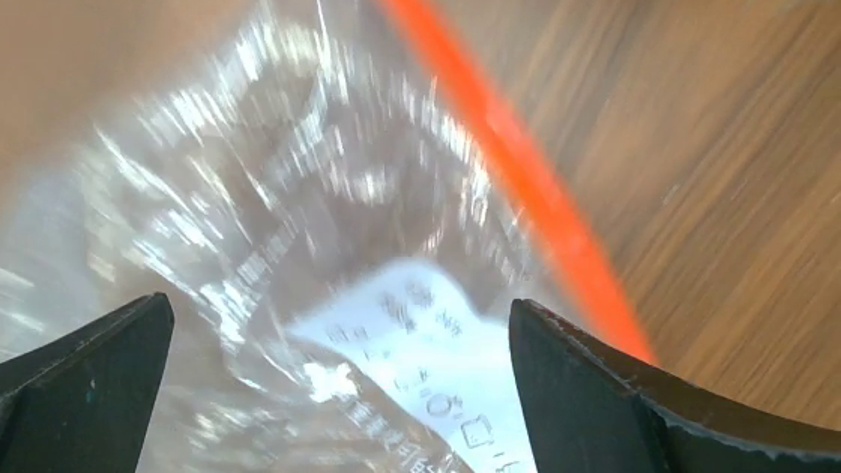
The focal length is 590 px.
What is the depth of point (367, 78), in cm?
22.7
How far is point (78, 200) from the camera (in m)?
0.227
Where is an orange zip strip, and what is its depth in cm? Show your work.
Pixel: (515, 159)
Opposite edges: (490, 167), (532, 139)
Apparent size = sqrt((532 - 490)^2 + (167 - 139)^2) = 50 px
Physical size: about 2.0 cm
Depth = focal length * physical size / apparent size = 590 * 2.0 / 50 = 23.6 cm
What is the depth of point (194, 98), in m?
0.222
